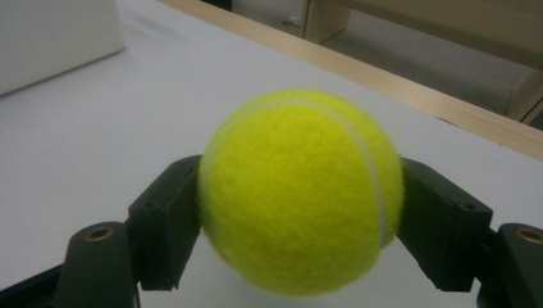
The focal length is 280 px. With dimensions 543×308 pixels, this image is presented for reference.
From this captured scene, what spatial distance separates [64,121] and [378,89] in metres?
0.345

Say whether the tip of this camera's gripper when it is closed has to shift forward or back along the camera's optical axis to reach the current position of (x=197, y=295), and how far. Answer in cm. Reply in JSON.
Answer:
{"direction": "forward", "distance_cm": 5.0}

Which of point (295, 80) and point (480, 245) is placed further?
point (295, 80)

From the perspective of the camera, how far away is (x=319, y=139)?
7.0 centimetres

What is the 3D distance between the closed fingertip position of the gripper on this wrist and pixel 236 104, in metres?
0.187

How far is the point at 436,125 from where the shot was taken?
28.5 centimetres

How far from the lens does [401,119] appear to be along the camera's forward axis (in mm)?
287

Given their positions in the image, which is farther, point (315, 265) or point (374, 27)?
point (374, 27)

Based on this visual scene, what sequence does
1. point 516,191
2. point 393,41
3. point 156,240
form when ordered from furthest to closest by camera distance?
point 393,41 → point 516,191 → point 156,240

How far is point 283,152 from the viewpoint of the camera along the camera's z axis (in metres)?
0.070

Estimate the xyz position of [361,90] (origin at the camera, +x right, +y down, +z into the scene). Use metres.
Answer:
(0.104, -0.072, 0.318)

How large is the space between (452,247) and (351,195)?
28 mm

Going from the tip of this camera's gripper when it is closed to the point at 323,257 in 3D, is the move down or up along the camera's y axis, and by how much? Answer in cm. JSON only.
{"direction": "down", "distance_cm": 2.0}

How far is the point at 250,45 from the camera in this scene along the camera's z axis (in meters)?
0.371

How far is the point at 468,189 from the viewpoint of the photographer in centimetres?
23.1

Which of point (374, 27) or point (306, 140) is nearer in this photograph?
point (306, 140)

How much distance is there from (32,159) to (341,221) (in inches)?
10.05

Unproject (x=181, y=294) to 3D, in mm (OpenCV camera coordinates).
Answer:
(-52, 82, 162)

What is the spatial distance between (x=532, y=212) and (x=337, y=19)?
6.646ft

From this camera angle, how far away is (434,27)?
136.8 cm

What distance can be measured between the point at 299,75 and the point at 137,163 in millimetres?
203

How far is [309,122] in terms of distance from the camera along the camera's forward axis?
0.072m

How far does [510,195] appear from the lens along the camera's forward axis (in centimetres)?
22.9

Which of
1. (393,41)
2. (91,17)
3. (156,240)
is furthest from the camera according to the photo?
(393,41)

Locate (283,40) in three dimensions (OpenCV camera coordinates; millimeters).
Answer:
(20, -177, 436)

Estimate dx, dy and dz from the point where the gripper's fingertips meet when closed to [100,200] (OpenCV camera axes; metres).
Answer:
(-0.131, 0.027, 0.087)
